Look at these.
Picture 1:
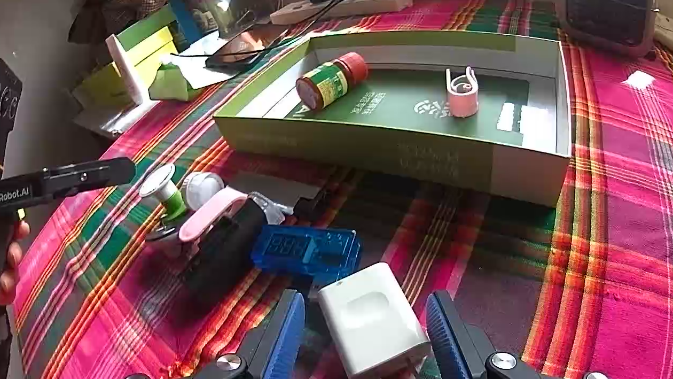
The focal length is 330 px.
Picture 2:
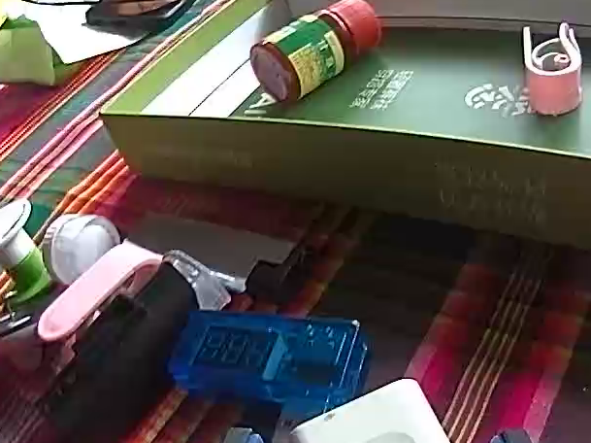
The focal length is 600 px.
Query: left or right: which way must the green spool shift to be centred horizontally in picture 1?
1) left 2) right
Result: 2
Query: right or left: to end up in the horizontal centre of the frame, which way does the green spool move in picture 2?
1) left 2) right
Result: 2
